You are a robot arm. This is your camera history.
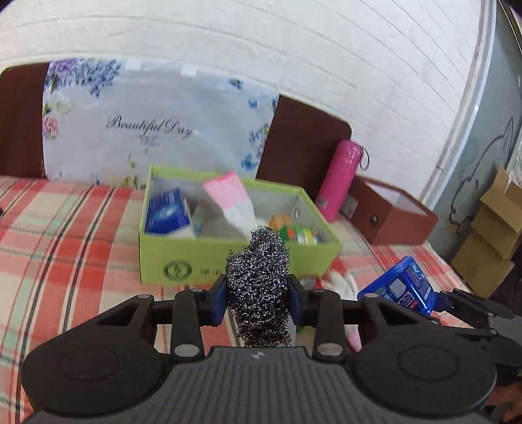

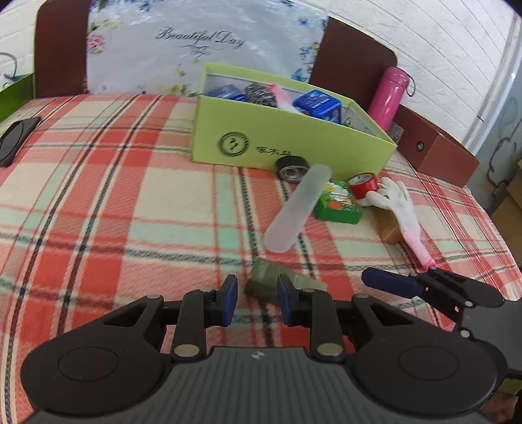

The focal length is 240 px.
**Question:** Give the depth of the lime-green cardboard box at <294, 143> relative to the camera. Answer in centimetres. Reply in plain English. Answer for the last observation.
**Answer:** Seen from the camera, the lime-green cardboard box at <294, 143> lies at a depth of 28.1 centimeters.

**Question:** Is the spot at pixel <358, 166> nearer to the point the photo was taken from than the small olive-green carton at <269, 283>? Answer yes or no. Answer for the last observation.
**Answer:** no

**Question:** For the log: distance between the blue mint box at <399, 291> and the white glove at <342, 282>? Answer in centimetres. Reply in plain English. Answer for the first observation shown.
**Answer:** The straight-line distance between the blue mint box at <399, 291> and the white glove at <342, 282> is 19.4 centimeters.

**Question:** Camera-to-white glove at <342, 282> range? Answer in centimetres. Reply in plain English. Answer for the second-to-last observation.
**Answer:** The depth of the white glove at <342, 282> is 35.8 centimeters.

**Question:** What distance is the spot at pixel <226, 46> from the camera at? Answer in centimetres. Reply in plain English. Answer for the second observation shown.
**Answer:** The range from the camera to the spot at pixel <226, 46> is 38.4 centimeters.

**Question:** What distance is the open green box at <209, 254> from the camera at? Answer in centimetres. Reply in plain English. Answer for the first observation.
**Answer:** From where the picture was taken, the open green box at <209, 254> is about 27.5 centimeters away.

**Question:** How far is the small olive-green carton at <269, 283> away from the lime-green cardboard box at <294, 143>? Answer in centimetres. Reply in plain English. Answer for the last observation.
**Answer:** Taking depth into account, the small olive-green carton at <269, 283> and the lime-green cardboard box at <294, 143> are 17.9 centimeters apart.

